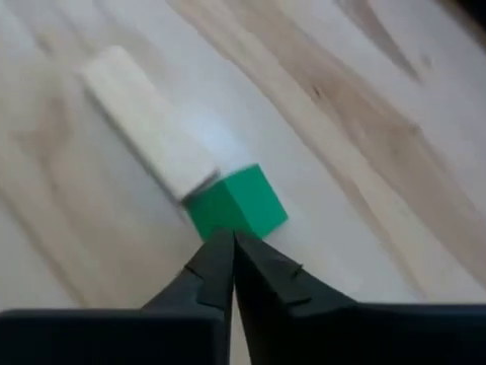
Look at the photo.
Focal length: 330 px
Taking x as the pixel column, increasing rightward, which object would argmin over x return: the longer tan block at pixel (148, 122) or the green cube at pixel (237, 206)?
the longer tan block

Turning the picture a quarter turn counterclockwise, is the longer tan block at pixel (148, 122) then below or above the green cube at pixel (237, 206)?
below

